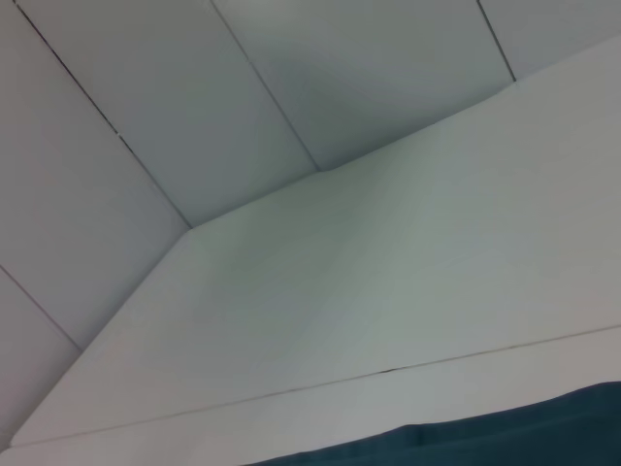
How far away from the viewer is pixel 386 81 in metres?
0.96

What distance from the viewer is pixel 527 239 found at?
1.861 ft

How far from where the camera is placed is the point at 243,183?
1.19m

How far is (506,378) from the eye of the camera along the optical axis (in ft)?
1.44

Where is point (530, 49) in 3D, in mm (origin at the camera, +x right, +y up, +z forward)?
(313, 272, 867)

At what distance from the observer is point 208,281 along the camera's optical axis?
0.99 meters

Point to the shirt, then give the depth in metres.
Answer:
[485, 442], 0.394 metres

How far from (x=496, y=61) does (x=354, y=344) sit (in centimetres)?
53.0

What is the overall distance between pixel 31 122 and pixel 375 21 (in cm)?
64.7

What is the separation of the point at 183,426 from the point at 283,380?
134 millimetres

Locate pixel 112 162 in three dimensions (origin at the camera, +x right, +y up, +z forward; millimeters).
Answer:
(-414, 149, 1201)

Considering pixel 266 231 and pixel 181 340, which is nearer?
pixel 181 340

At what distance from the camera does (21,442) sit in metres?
0.89

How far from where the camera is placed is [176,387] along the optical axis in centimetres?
74.1

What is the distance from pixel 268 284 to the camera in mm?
834

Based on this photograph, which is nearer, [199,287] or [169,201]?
[199,287]

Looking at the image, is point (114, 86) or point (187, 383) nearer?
point (187, 383)

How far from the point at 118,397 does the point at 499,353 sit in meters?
0.56
